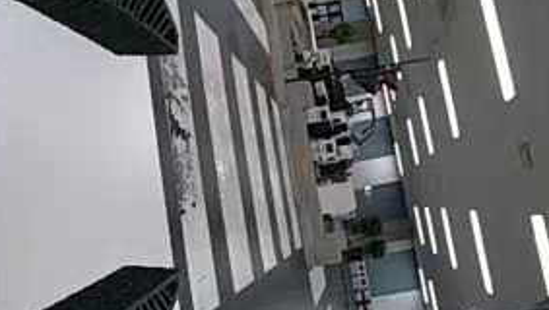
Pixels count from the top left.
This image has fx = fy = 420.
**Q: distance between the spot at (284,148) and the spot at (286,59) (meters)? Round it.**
I get 1.8 m.

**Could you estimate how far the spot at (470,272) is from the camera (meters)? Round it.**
It's about 6.8 m away.

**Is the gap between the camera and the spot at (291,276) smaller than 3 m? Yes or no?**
no

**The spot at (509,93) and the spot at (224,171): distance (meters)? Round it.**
That's roughly 2.8 m.

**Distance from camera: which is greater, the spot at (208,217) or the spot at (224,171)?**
The spot at (224,171), I'd say.

